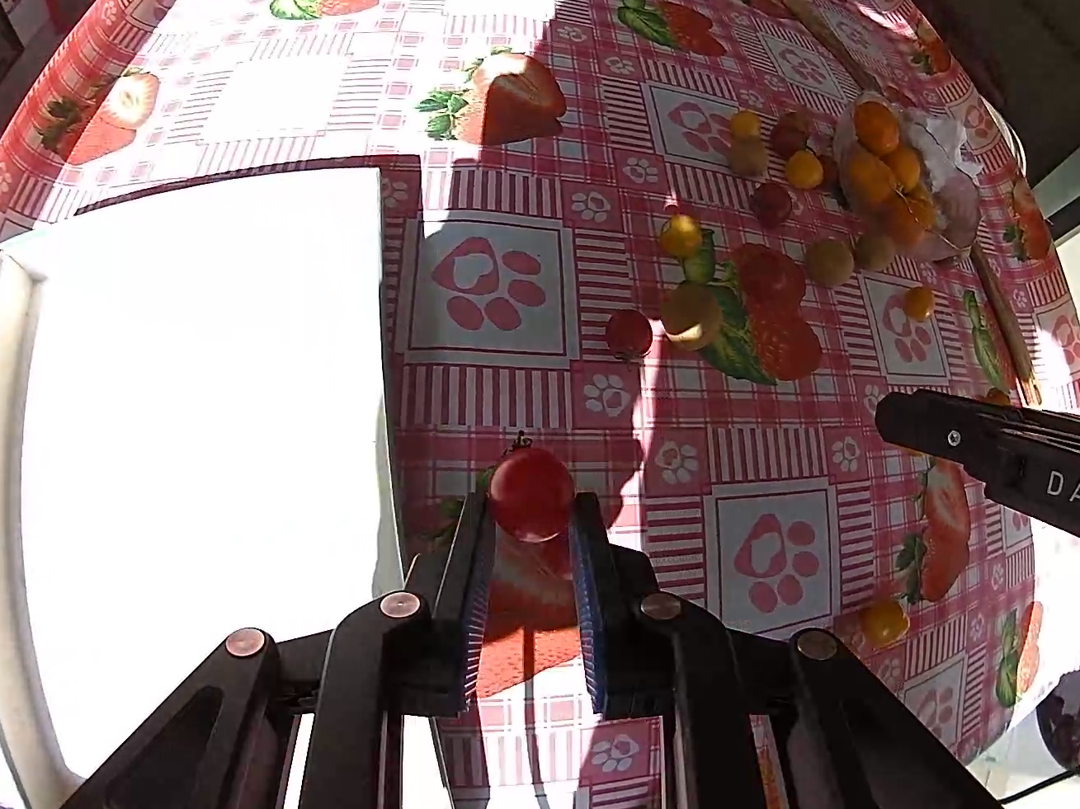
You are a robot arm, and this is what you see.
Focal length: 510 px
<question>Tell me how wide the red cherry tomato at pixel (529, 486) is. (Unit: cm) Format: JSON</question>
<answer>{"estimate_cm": 2}</answer>
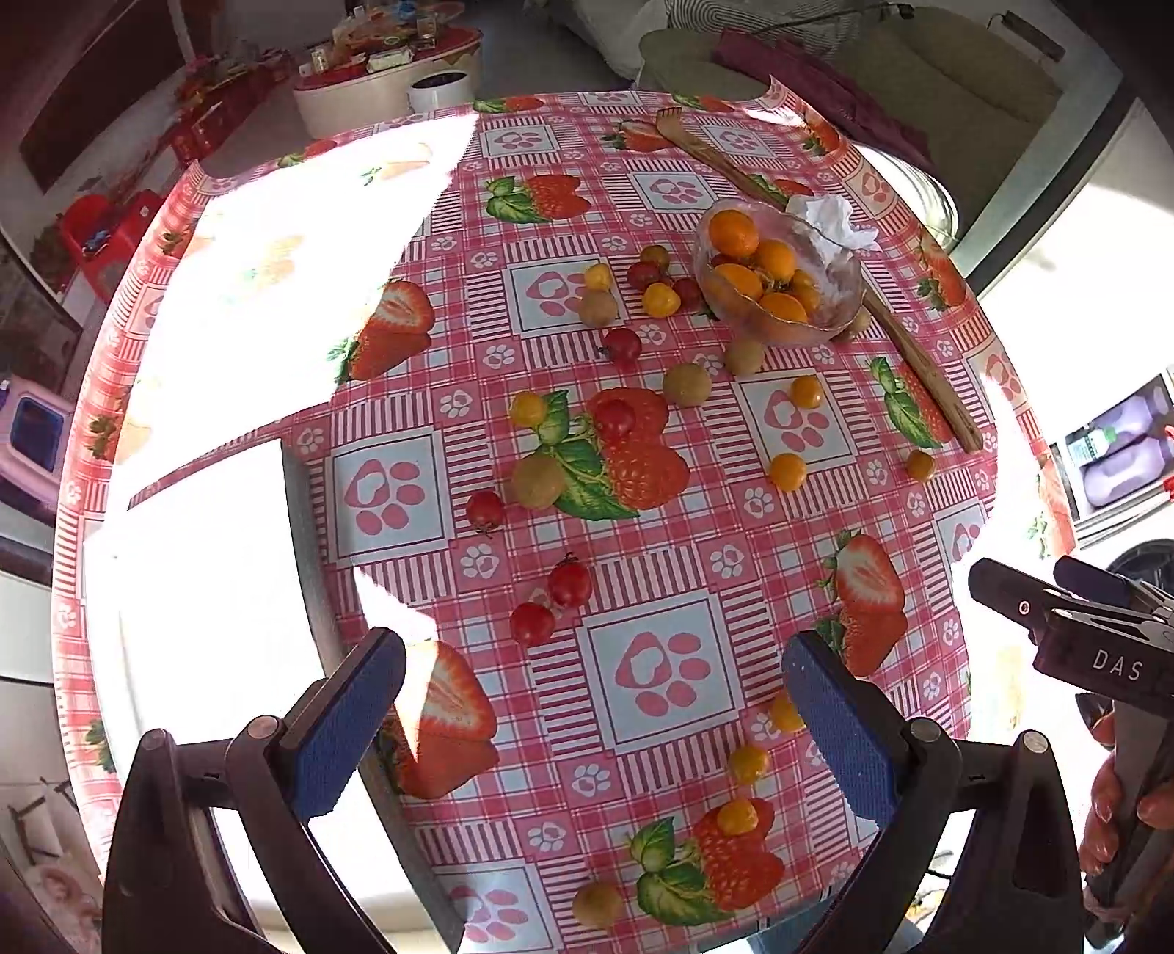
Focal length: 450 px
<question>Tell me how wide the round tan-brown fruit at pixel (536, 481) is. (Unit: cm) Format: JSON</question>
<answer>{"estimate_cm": 3}</answer>
